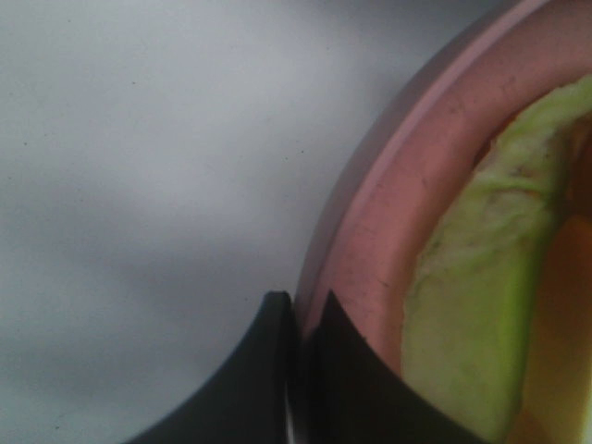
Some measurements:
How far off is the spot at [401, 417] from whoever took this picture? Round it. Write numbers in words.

Seven centimetres

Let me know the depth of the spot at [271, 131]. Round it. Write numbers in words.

Twenty-two centimetres

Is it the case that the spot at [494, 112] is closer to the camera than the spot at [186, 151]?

Yes

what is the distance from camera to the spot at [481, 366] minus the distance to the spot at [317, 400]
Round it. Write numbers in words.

Five centimetres

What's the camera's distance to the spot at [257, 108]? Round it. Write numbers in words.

Twenty-two centimetres

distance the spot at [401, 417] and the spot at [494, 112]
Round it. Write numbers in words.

Nine centimetres

